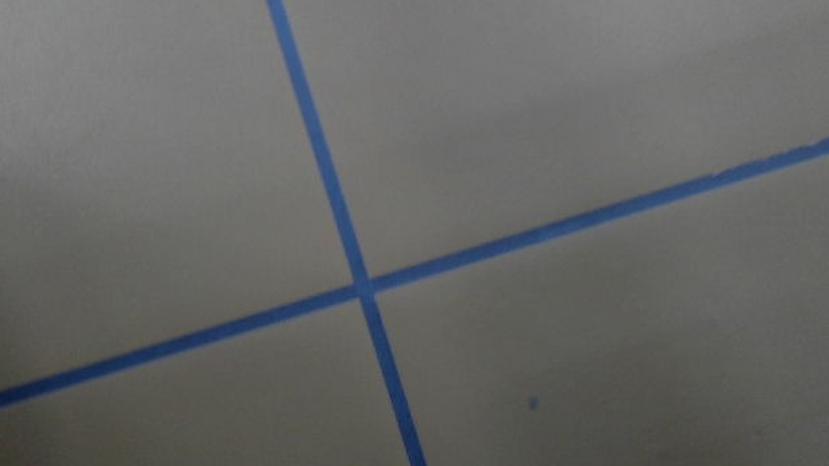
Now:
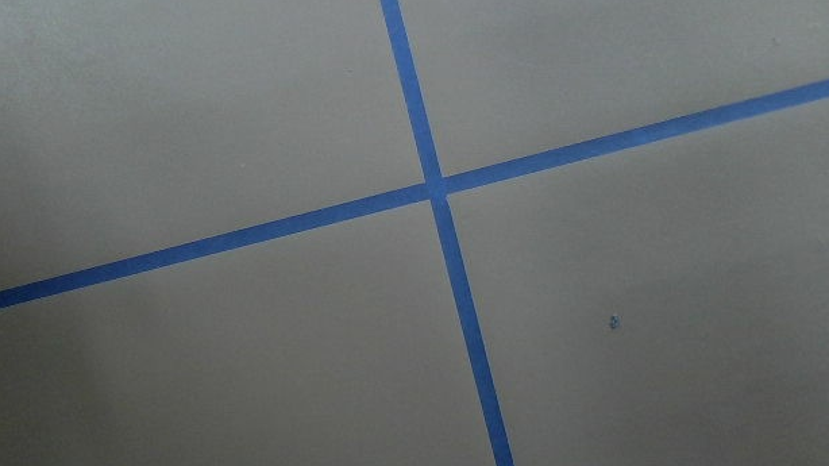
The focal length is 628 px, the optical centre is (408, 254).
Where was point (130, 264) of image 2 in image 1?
[82, 373]
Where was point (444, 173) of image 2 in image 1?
[371, 274]
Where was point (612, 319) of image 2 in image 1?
[531, 400]
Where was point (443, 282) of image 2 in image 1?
[375, 375]
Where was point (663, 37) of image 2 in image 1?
[559, 144]
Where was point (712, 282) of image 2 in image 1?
[617, 362]
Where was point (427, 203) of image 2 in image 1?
[356, 302]
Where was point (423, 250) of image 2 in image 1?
[355, 346]
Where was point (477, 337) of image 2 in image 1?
[408, 423]
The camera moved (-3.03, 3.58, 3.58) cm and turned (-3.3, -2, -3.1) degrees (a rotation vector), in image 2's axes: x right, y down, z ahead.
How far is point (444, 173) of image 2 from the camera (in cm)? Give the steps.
In image 1: (371, 274)
Lens distortion: small
With the camera's turn undone = (371, 274) rotated by (3.3, 2, 3.1) degrees = (393, 236)
Disparity in y = 236 - 173 = 63 px
Pixels from centre = 236 - 254 = -18 px
Depth = (focal length × move down - pixels from centre × move ahead) / disparity = (628 × 3.58 - (-18) × 3.58) / 63 = (2248.24 - (-64.44)) / 63 = 2312.68 / 63 = 36.7 cm
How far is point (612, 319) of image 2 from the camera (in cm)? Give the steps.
In image 1: (531, 400)
Lens distortion: small
With the camera's turn undone = (531, 400) rotated by (3.3, 2, 3.1) degrees = (545, 370)
Disparity in x = 545 - 612 = -67 px
Pixels from centre = 545 - 408 = 137 px
Depth = (focal length × move right - pixels from centre × move ahead) / disparity = (628 × (-3.03) - 137 × 3.58) / (-67) = (-1902.84 - 490.46) / (-67) = -2393.3 / (-67) = 35.7 cm
